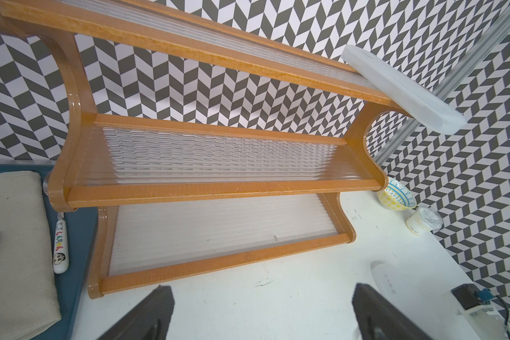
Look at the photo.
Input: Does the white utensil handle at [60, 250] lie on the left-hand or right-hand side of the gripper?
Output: Left.
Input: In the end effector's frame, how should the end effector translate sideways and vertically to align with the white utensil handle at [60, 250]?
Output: 28.1 cm left / 11.9 cm down.
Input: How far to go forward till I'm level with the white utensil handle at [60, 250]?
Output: Around 14.2 cm.
